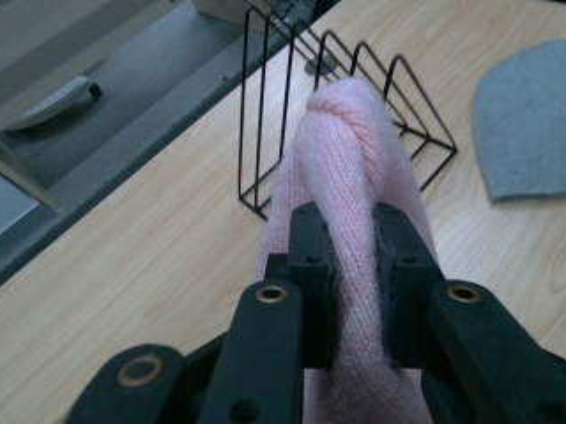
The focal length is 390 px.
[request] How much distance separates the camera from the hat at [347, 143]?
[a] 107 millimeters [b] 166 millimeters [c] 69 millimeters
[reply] a
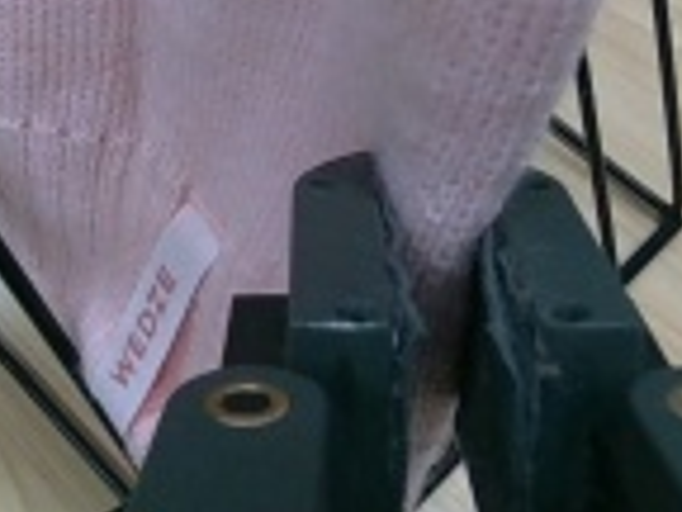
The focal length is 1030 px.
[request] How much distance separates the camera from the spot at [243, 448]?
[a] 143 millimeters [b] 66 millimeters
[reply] b
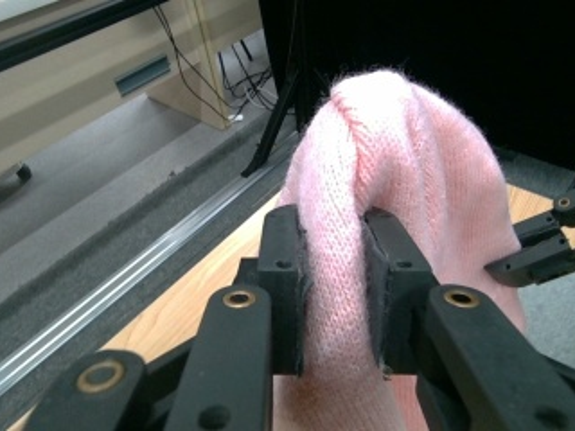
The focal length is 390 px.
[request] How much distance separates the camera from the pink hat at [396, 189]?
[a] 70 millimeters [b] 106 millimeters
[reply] b
